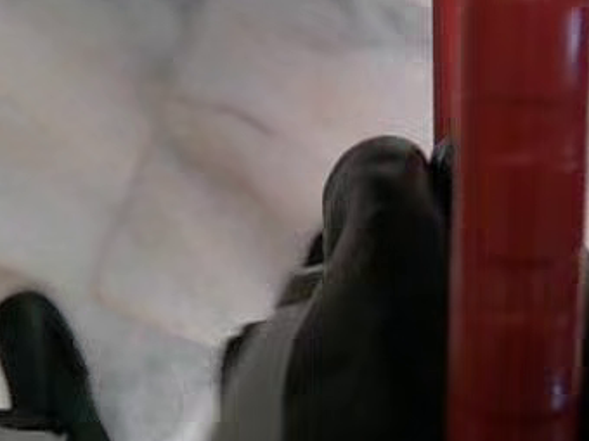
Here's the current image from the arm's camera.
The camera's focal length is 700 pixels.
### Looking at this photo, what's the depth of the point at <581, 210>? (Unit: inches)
2.6

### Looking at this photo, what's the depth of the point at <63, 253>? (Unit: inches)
25.0

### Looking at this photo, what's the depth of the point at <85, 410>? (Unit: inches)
25.3

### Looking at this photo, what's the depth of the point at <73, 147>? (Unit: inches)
24.5

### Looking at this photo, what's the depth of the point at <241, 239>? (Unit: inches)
24.4

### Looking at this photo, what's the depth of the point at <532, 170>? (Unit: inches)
2.5

